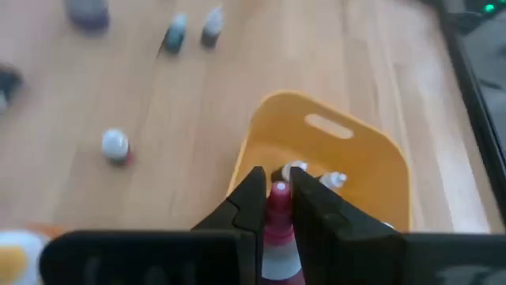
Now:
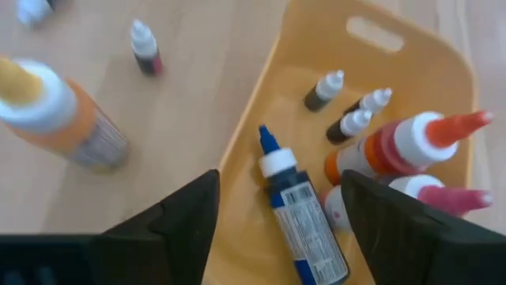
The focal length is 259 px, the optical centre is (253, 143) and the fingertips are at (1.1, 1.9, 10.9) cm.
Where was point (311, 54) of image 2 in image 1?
[278, 137]
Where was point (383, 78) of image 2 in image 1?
[340, 160]
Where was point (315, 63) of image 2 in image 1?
[282, 143]
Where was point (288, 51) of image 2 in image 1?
[261, 132]
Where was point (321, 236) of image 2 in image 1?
out of view
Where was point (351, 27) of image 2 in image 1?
[310, 119]
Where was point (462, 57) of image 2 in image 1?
[399, 151]
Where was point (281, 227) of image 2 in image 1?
out of view
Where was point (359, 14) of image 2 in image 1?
[316, 112]
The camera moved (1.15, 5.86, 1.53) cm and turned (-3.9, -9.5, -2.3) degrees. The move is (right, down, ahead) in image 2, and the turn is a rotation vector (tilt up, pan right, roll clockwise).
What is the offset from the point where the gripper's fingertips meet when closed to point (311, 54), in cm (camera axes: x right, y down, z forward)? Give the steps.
Same point in image 1: (278, 137)
Lens distortion: small
Corrected for the turn = (278, 137) rotated by (3.9, 9.5, 2.3) degrees = (323, 121)
Shift in y = 121 - 54 = 67 px
Pixels from centre = 121 - 143 = -22 px
Depth = (focal length * move down - pixels from centre * move ahead) / shift = (259 * 5.86 - (-22) * 1.53) / 67 = (1517.74 - (-33.66)) / 67 = 1551.4 / 67 = 23.2 cm
Right of the camera = (x - centre x) * depth / focal length = (311 - 253) * 23.2 / 259 = 5.2 cm
Down from the camera = (y - centre y) * depth / focal length = (54 - 143) * 23.2 / 259 = -8.0 cm
Offset = (right, down, depth) - fingertips = (5.2, -8.0, 23.2) - (1.1, 1.9, 10.9) = (4.1, -9.9, 12.3) cm
Between the fingers? no
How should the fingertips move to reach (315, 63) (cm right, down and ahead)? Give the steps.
Same point in image 1: (282, 143)
Lens distortion: small
Corrected for the turn = (282, 143) rotated by (3.9, 9.5, 2.3) degrees = (327, 127)
Shift in y = 127 - 63 = 64 px
Pixels from centre = 127 - 143 = -16 px
Depth = (focal length * move down - pixels from centre * move ahead) / shift = (259 * 5.86 - (-16) * 1.53) / 64 = (1517.74 - (-24.48)) / 64 = 1542.22 / 64 = 24.1 cm
Right of the camera = (x - centre x) * depth / focal length = (315 - 253) * 24.1 / 259 = 5.8 cm
Down from the camera = (y - centre y) * depth / focal length = (63 - 143) * 24.1 / 259 = -7.4 cm
Offset = (right, down, depth) - fingertips = (5.8, -7.4, 24.1) - (1.1, 1.9, 10.9) = (4.7, -9.3, 13.2) cm
Between the fingers? no
